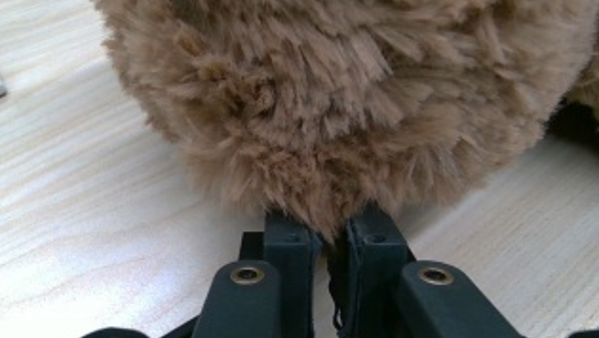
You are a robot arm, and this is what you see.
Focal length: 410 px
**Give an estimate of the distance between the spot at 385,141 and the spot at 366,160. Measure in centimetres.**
0.5 cm

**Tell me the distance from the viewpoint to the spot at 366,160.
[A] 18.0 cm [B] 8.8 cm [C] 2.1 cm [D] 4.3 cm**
B

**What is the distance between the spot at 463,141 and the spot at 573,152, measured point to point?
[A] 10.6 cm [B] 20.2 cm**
A

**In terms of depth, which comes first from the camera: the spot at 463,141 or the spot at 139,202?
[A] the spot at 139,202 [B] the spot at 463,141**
B

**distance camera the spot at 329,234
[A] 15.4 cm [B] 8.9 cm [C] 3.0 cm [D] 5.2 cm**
B

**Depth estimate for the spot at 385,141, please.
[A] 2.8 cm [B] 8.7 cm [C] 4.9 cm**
B

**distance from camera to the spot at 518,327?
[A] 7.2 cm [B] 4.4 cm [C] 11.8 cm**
C

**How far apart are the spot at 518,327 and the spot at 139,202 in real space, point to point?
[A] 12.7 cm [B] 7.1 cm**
A

